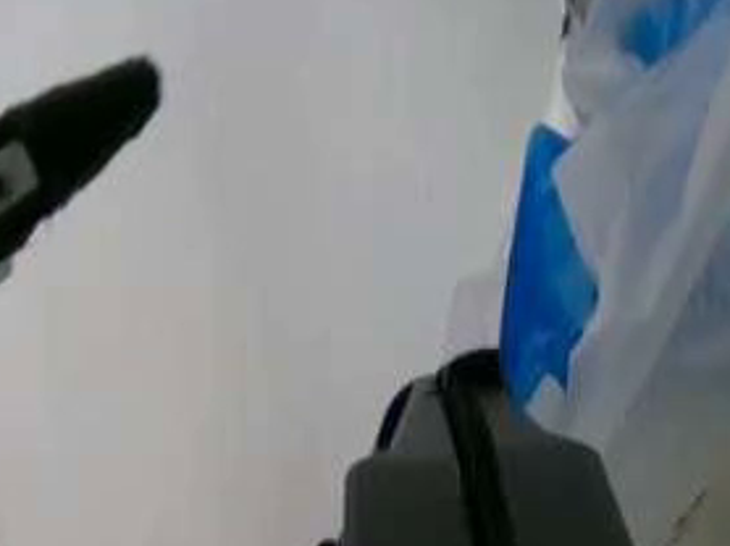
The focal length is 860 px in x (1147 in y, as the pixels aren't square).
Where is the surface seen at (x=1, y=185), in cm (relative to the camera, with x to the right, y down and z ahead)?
(-8.8, -1.6, 21.0)

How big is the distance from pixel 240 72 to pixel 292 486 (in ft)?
0.66

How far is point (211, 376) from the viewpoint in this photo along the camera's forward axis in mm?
600

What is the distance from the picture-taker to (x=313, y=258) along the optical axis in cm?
52.3

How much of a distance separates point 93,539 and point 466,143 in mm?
467

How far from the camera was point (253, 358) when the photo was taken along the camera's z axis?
1.861 feet

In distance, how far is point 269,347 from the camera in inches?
21.89

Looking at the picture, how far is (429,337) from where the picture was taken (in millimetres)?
466

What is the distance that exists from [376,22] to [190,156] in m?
0.18

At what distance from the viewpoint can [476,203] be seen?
17.33 inches

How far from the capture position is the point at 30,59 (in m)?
0.74

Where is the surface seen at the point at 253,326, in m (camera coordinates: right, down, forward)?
(-0.073, 0.028, 0.565)

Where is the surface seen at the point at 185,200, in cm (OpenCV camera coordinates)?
(-12.6, -3.7, 60.9)

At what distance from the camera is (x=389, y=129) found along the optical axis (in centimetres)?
47.8

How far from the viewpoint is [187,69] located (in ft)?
1.96
